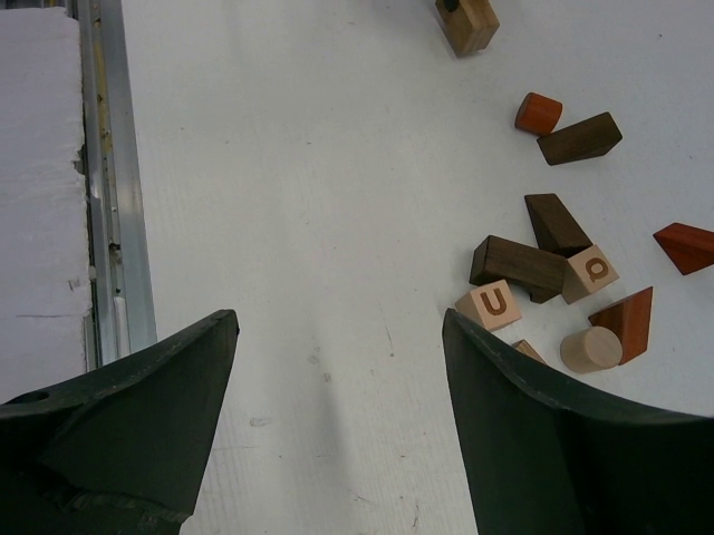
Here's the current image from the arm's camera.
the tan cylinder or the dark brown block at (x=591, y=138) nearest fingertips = The tan cylinder.
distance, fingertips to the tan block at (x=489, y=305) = 178 mm.
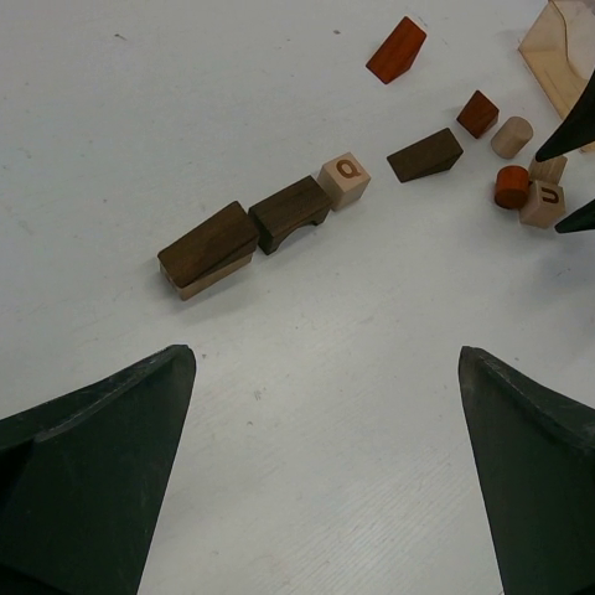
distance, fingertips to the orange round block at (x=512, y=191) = 357 mm.
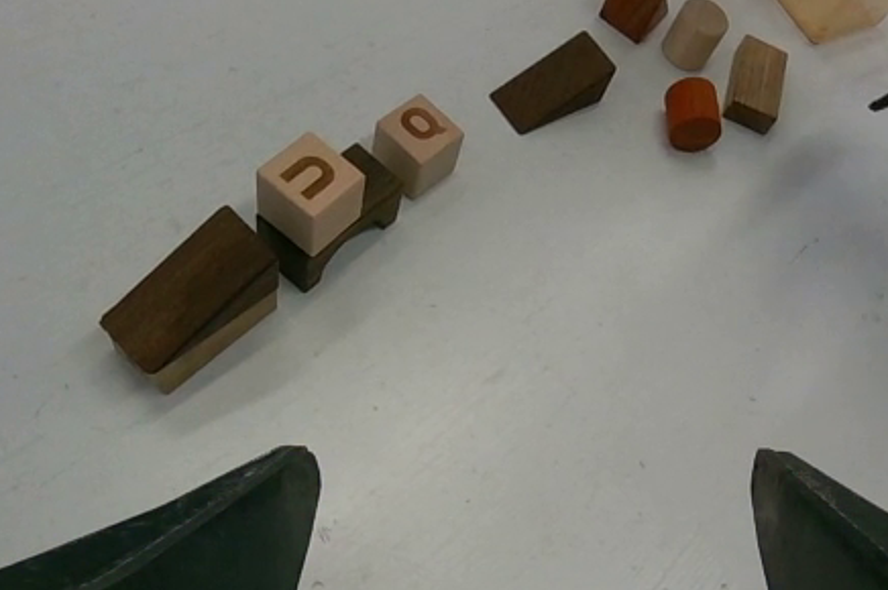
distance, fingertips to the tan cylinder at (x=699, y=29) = 388 mm.
